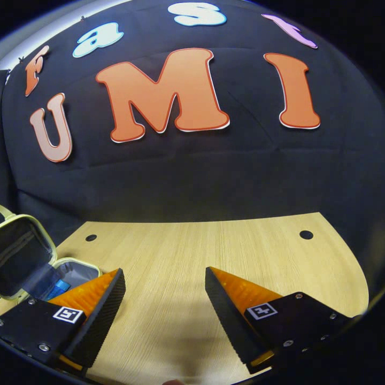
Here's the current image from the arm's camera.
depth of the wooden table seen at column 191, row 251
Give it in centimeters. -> 50.8 cm.
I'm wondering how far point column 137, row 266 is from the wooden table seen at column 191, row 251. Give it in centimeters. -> 17.5 cm.
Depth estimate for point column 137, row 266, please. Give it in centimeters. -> 45.3 cm.
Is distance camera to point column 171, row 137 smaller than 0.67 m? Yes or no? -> Yes.
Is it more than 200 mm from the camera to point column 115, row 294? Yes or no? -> No.
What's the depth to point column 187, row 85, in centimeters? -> 37.6 cm.
